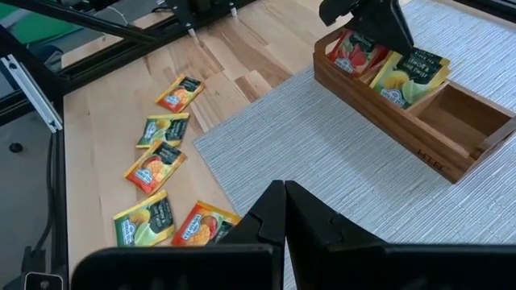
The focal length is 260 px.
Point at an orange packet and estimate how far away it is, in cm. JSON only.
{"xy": [187, 87], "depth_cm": 47.6}
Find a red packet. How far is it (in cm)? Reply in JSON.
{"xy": [357, 53], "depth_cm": 35.7}
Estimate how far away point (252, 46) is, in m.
0.511
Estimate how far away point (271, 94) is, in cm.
42.4
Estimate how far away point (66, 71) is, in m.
0.570
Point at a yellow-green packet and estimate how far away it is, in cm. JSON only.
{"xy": [143, 222], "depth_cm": 33.6}
